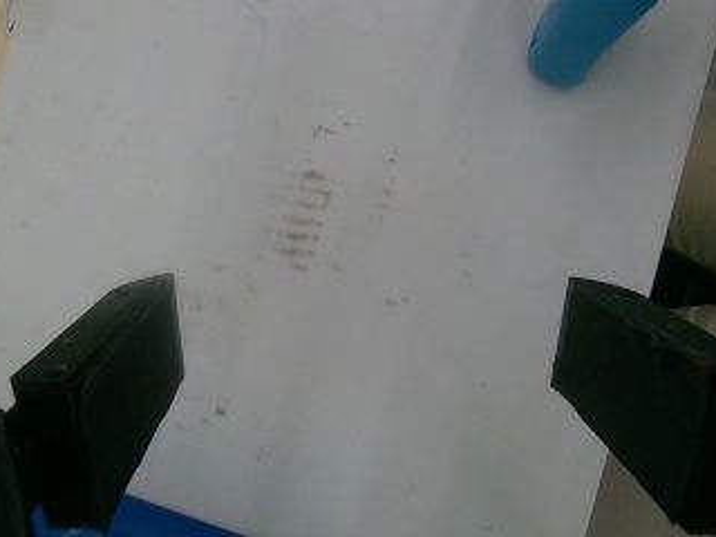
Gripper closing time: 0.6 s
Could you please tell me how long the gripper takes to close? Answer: 0.6 s
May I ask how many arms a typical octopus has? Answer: Eight arms
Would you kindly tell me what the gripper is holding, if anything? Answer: Nothing; it's empty
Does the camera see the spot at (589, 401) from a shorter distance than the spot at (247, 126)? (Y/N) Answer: Y
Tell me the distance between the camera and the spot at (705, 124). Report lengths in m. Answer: 0.47 m
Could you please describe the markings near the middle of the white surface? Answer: There are brownish smudges, some of them forming a column of short, roughly parallel streaks.
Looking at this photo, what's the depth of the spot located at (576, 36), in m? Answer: 0.29 m
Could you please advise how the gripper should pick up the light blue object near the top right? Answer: Grip gently across its narrow sides
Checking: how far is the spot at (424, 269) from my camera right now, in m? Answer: 0.34 m
